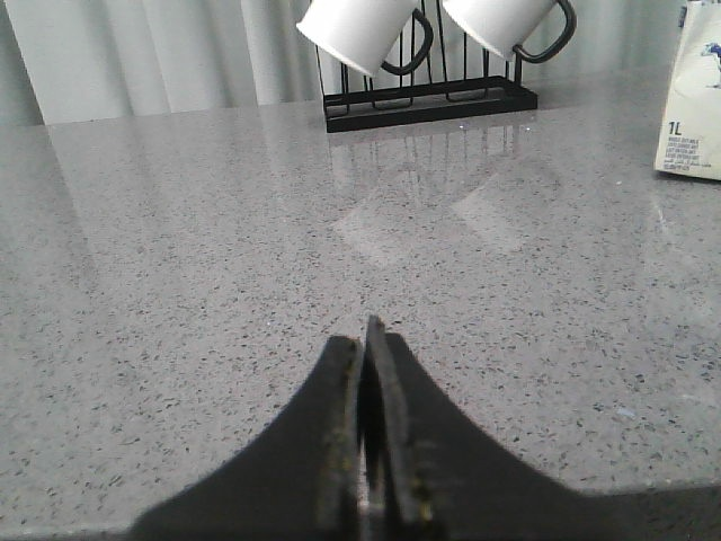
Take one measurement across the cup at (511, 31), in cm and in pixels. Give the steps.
True size ≈ 10.0 cm
Opposite edges: (465, 31), (573, 31)
Size in pixels = 573 - 465 = 108 px
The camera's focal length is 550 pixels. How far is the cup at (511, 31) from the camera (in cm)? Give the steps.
Depth = focal length * true size / size in pixels = 550 * 10.0 / 108 = 50.9 cm
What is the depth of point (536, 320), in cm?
25.3
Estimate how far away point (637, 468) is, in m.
0.178
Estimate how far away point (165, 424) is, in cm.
21.7
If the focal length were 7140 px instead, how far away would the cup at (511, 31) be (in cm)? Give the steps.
Depth = focal length * true size / size in pixels = 7140 * 10.0 / 108 = 661.1 cm
